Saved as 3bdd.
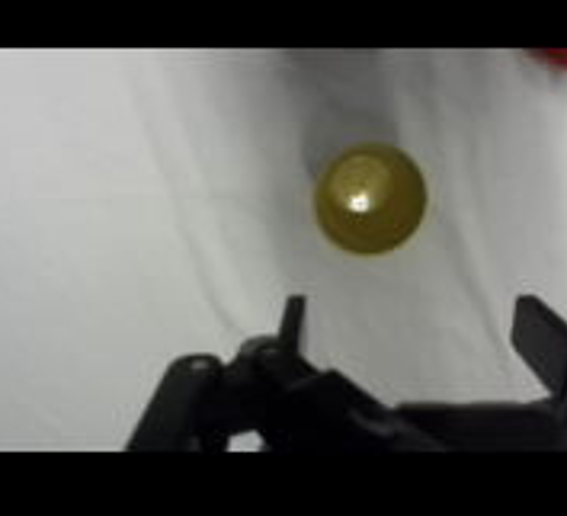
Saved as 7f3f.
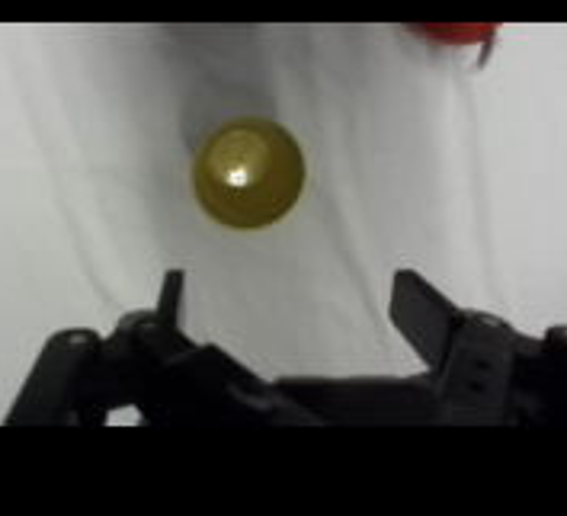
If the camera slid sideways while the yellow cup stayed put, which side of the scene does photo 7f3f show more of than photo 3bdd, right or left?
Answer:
right
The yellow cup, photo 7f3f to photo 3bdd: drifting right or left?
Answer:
right
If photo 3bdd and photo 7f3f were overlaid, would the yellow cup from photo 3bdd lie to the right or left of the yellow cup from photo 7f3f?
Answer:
right
